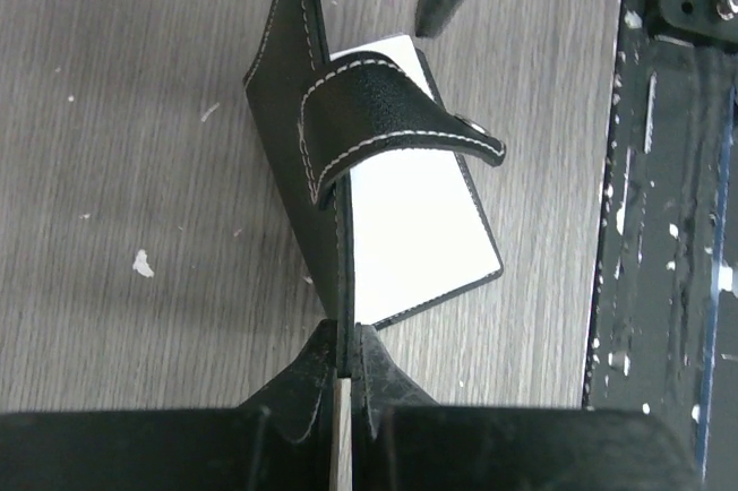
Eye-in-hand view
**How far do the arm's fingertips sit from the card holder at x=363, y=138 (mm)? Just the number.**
70

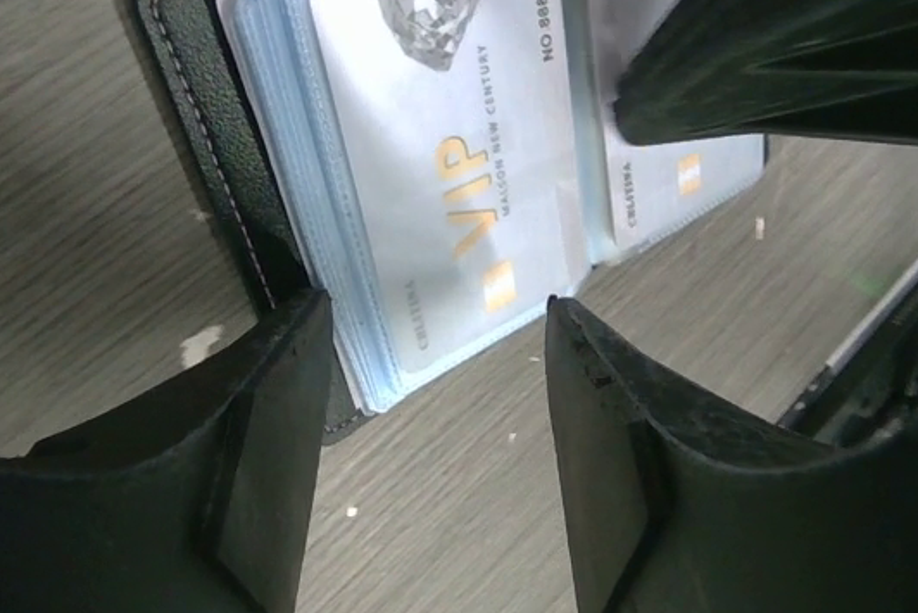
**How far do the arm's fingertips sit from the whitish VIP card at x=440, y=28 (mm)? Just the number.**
54

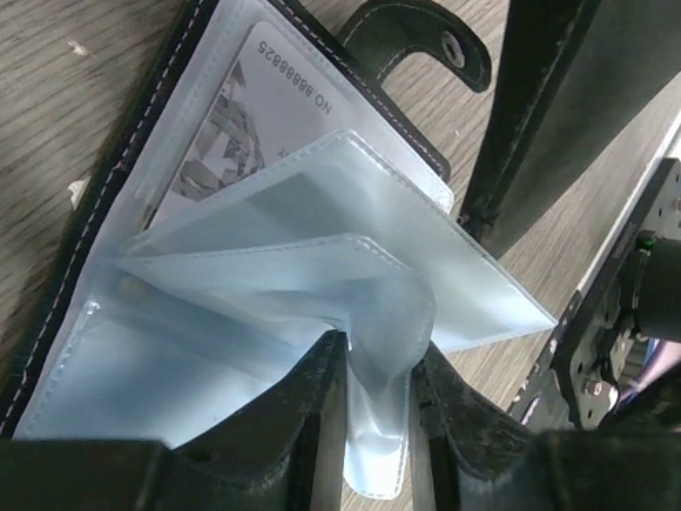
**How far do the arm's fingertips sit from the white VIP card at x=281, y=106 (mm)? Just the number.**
62

